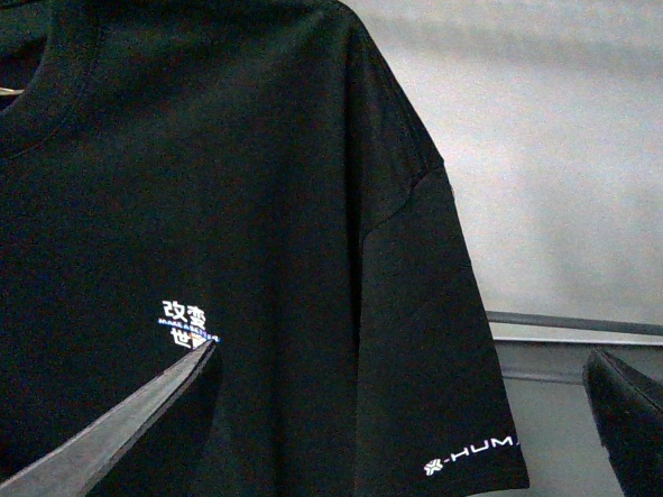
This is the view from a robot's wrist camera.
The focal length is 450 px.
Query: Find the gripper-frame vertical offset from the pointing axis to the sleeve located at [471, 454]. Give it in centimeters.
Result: Down: 17.1 cm.
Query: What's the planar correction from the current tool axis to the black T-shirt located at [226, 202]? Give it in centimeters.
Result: Left: 8.4 cm and down: 2.1 cm.
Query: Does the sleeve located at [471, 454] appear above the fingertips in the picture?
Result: No.
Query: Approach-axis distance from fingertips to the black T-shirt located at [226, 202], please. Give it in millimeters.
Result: 163 mm.
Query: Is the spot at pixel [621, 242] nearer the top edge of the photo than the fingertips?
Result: Yes.
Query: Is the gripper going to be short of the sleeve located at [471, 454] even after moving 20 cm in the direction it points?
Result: No.
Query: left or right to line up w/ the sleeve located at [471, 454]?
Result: Right.
